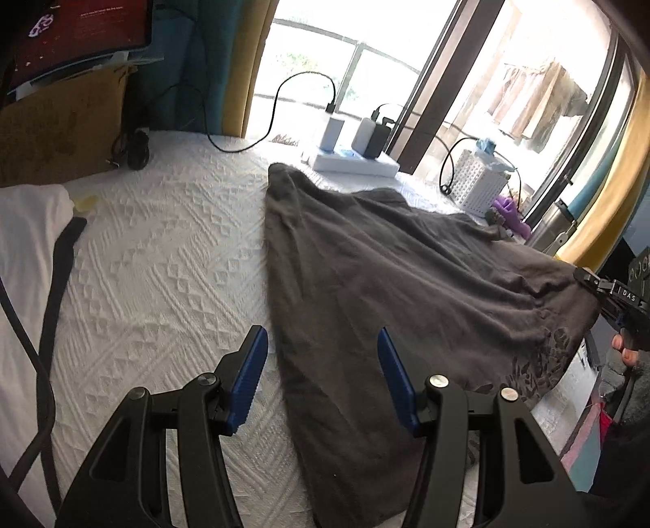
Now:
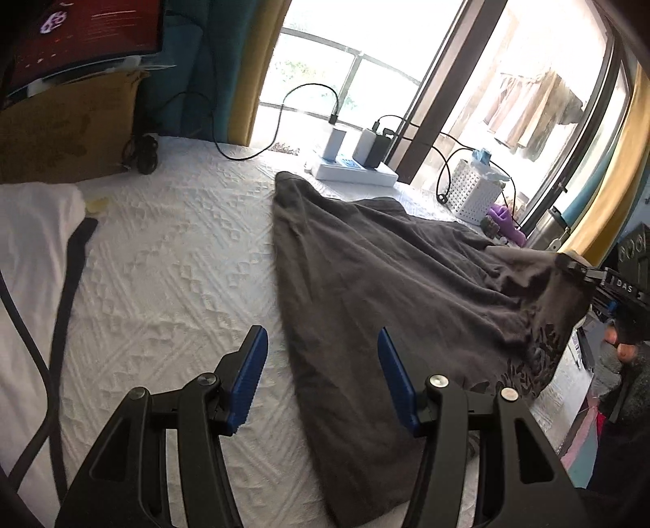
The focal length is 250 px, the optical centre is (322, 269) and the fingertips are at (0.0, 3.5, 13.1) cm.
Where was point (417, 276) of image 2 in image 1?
[418, 271]
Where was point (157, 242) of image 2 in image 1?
[144, 240]
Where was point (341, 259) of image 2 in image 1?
[336, 254]
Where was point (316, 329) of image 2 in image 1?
[307, 330]
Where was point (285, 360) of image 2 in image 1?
[273, 363]
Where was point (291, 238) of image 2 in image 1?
[282, 232]
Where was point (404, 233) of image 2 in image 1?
[405, 226]
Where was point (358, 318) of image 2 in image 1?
[353, 318]
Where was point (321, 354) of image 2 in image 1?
[311, 358]
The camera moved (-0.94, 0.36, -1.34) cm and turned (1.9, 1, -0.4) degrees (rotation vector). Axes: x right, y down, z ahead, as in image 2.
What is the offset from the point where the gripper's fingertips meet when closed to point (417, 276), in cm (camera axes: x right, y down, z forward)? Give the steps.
In image 1: (418, 271)
Lens distortion: small
Without the rotation = (418, 271) rotated by (-1.9, -1, 0.4) degrees = (413, 280)
Disparity in x = 413 − 417 = -4 px, too small to triangulate
Depth ≈ 27.7 cm
Right of the camera ≈ 11.0 cm
Down from the camera ≈ 0.8 cm
Offset = (right, down, depth) − fingertips = (11.0, 0.8, 27.7) − (0.0, 3.5, 13.1) = (11.0, -2.7, 14.6) cm
If I closed now, would that point be between the fingertips? no
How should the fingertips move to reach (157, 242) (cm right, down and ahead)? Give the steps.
In image 1: (144, 240)
Lens distortion: too large to triangulate
Depth ≈ 18.5 cm
Right of the camera ≈ -14.6 cm
Down from the camera ≈ -2.3 cm
Offset = (right, down, depth) − fingertips = (-14.6, -2.3, 18.5) − (0.0, 3.5, 13.1) = (-14.6, -5.8, 5.4) cm
If I closed now, would that point be between the fingertips? no
